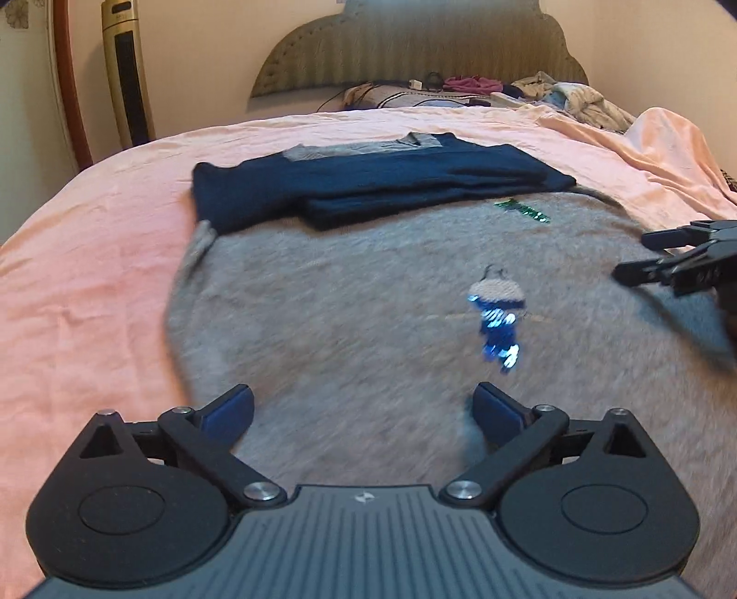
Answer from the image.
Which is farther from the spot the photo was taken from, the padded headboard at column 415, row 46 or the gold tower fan at column 127, row 69?
Answer:
the padded headboard
What is the distance between the camera and the grey sweater at column 346, row 300?
Answer:
7.5 in
I'm trying to figure out if the point at column 271, row 337 or the pink bed sheet at column 92, row 277 is closer to the camera. Which?
Answer:
the point at column 271, row 337
Distance of the point at column 488, row 206 from the lens?
Answer:
11.3 in
Which is closer to where the photo was taken from, the point at column 256, row 130 or the point at column 333, row 288?
Answer:
the point at column 333, row 288
distance from camera to the point at column 395, row 40?
Answer:
43.6 in
Does the point at column 600, row 307 fall at a range of less than 20 in from the camera?
Answer:
yes
How far away from the viewer does the point at column 73, row 242 sit?
Answer:
9.9 in
